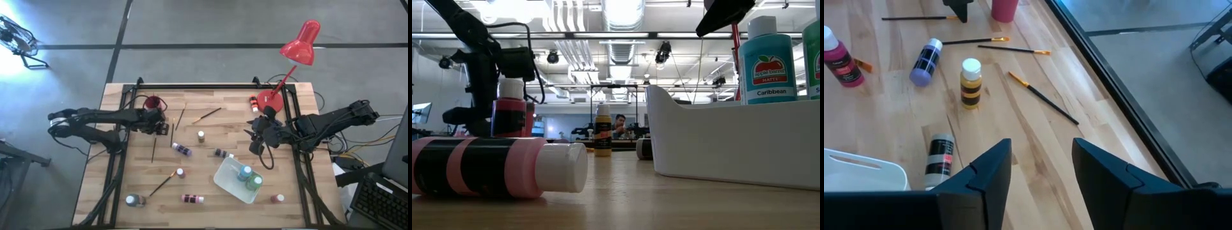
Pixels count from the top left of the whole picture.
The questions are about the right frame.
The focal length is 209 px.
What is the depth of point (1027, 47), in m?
0.501
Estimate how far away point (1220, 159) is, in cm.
162.5
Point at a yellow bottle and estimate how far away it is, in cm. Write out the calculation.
Location: (970, 83)
Edges: (960, 82), (981, 82)
Span in the image = 981 − 960 = 21 px
Physical span ≈ 3.2 cm
Distance from the camera = focal length × physical span / span in the image = 209 × 3.2 / 21 = 31.8 cm
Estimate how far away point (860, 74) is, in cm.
34.6
